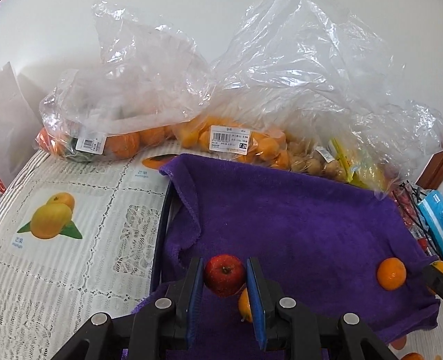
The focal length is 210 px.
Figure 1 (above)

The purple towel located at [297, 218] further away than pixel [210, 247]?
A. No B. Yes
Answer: B
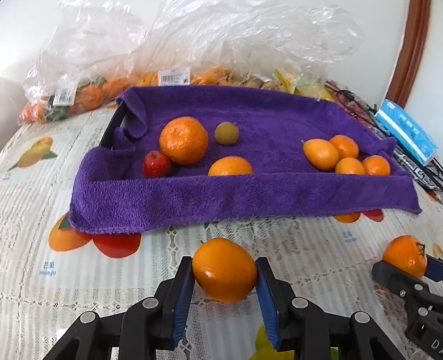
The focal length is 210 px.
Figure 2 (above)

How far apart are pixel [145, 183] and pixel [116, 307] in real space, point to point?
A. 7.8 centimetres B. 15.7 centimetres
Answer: A
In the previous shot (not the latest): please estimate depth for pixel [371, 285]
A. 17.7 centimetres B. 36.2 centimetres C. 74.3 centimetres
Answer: A
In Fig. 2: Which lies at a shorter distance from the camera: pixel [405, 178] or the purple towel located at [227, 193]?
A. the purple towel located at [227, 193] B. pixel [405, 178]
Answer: A
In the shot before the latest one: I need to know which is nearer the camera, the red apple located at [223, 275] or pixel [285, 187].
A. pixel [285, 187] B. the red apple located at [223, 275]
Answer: B
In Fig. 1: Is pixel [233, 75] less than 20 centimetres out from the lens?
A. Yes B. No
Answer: A
